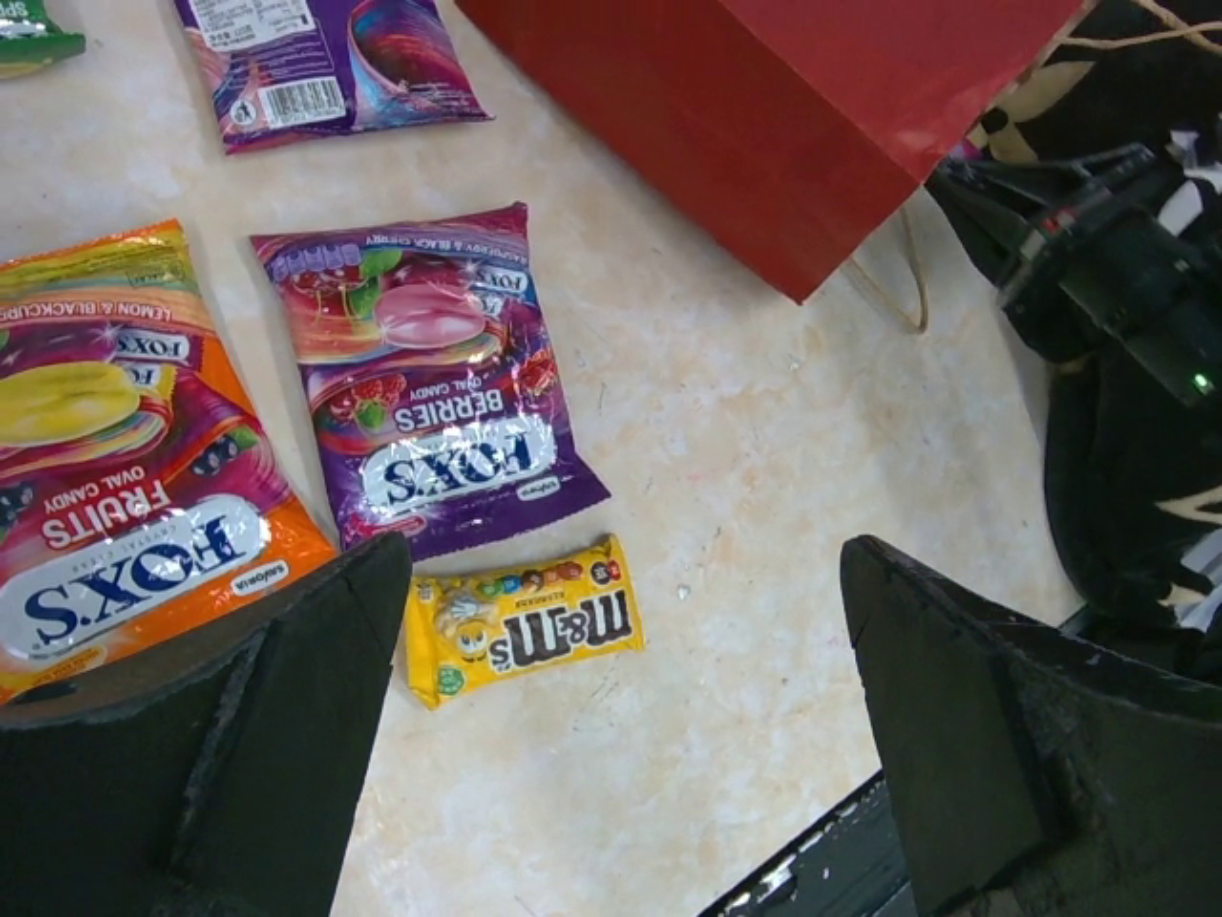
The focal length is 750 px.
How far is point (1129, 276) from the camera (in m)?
0.401
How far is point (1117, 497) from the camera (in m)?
0.572
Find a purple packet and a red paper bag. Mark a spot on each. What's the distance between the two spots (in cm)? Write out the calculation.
Purple packet: pixel (294, 67), depth ≈ 34.6 cm
Red paper bag: pixel (787, 123), depth ≈ 32.7 cm
Difference in the image plane ≈ 22.9 cm
Depth difference = 34.6 − 32.7 = 1.9 cm
Distance = √(difference in the image plane² + depth difference²) = √(22.9² + 1.9²) = 23.0 cm
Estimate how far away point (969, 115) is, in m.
0.320
